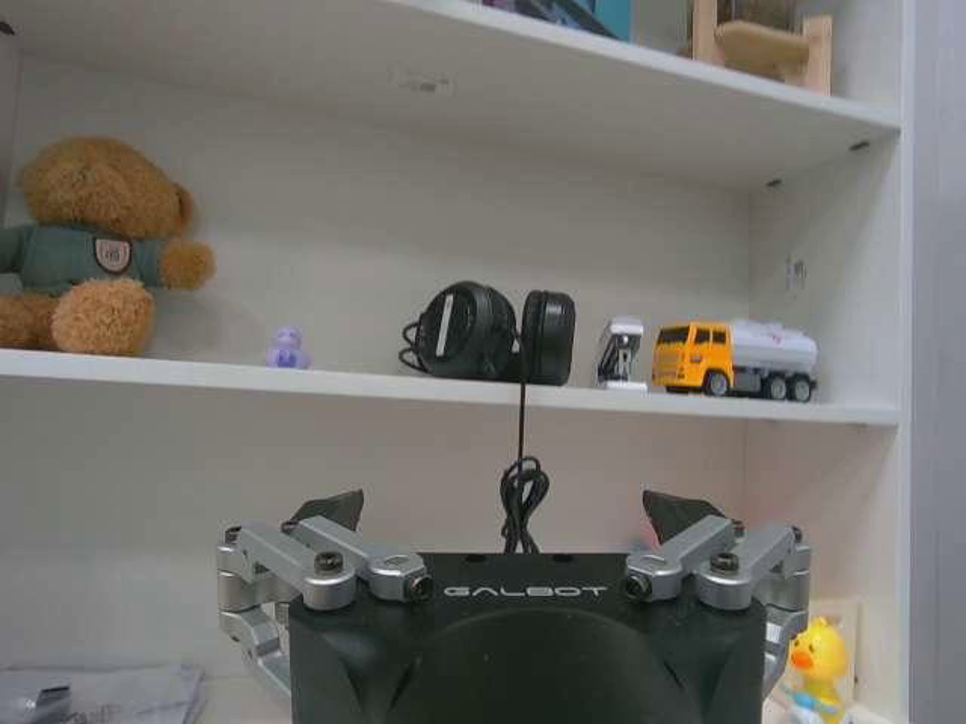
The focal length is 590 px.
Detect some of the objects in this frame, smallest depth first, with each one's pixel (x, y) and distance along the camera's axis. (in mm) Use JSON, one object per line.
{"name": "black headphones", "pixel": [468, 329], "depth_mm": 543}
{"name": "purple toy figurine", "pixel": [286, 352], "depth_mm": 545}
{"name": "brown teddy bear", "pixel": [110, 225], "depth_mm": 570}
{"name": "yellow duck toy", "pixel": [820, 653], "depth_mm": 580}
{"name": "yellow toy tanker truck", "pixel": [747, 358], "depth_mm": 687}
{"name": "wooden toy chair", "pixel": [805, 59], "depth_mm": 731}

